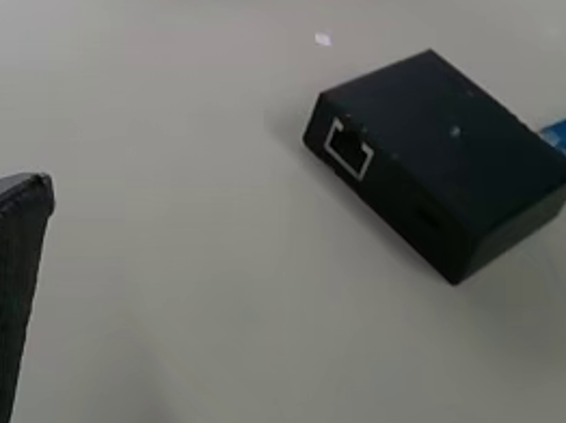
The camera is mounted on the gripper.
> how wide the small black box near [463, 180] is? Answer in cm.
5.3 centimetres.
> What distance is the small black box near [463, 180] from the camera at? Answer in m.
0.187 metres.
